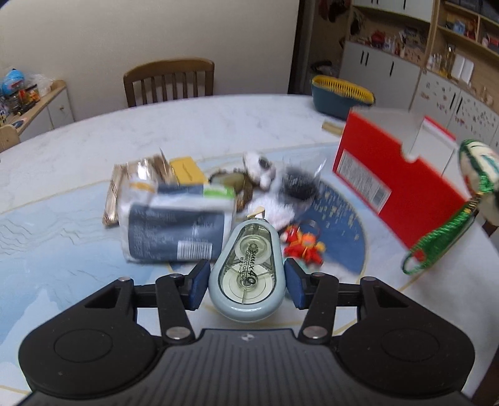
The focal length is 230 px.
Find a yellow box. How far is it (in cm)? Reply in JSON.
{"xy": [186, 168], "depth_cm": 28.8}
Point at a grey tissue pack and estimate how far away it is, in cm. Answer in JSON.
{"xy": [177, 231], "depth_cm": 21.7}
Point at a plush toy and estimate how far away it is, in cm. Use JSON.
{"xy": [258, 166], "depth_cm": 30.9}
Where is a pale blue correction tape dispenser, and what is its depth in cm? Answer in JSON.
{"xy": [247, 275], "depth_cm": 14.2}
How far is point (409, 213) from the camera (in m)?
0.243
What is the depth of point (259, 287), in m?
0.134
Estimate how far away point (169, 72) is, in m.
0.964
